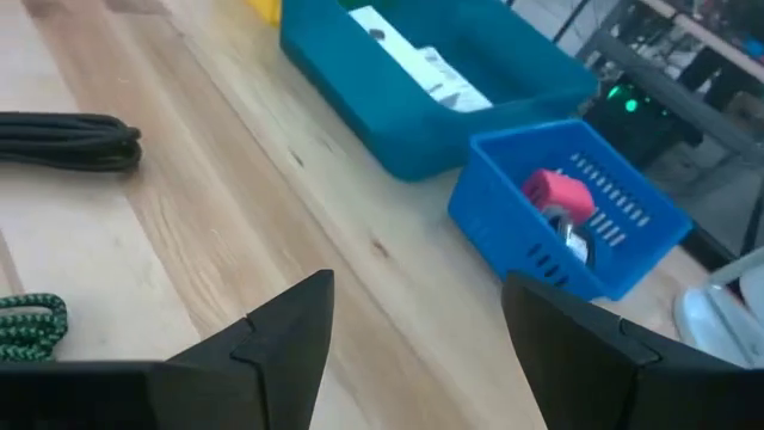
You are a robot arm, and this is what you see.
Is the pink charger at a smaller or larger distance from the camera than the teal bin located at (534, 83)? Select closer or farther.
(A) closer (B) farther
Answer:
(A) closer
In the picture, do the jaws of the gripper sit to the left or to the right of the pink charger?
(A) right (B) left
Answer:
(B) left
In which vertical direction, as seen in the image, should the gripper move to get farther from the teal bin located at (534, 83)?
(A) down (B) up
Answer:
(A) down
